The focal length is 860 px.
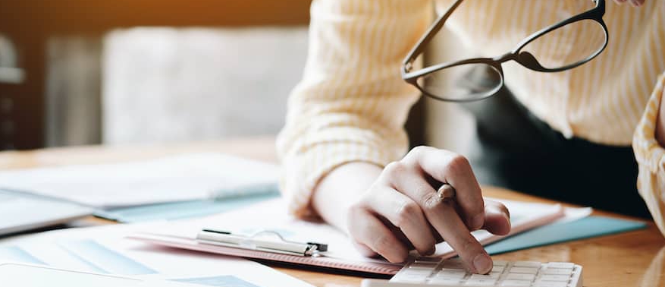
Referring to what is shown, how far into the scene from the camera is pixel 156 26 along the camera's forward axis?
8.23ft

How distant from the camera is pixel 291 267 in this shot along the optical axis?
757 mm

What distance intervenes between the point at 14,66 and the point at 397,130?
1.60 m

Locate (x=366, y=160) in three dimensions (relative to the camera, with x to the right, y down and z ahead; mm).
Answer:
(39, 19, 984)

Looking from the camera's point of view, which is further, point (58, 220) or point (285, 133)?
point (285, 133)

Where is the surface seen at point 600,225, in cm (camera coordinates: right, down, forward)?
(30, 9, 96)

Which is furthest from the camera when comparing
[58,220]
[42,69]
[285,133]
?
[42,69]

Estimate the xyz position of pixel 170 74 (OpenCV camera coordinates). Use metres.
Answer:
(-0.54, -0.23, 2.86)

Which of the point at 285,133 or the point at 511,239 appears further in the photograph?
the point at 285,133

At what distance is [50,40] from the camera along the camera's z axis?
2.39 metres

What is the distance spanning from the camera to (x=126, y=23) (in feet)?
8.10

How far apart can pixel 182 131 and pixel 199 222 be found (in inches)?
84.0

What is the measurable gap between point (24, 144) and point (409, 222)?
1766 mm

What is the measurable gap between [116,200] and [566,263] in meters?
0.59

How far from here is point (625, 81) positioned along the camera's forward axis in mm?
1072

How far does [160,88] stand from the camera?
2900 mm

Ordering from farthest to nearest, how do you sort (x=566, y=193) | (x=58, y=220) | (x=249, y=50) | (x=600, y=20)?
(x=249, y=50)
(x=566, y=193)
(x=58, y=220)
(x=600, y=20)

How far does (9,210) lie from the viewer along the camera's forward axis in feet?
3.20

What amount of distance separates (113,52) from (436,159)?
2115mm

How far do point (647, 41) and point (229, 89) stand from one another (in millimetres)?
2122

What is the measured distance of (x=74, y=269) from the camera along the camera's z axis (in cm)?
69

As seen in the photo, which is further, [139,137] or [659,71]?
[139,137]

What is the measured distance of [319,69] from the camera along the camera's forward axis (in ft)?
3.83
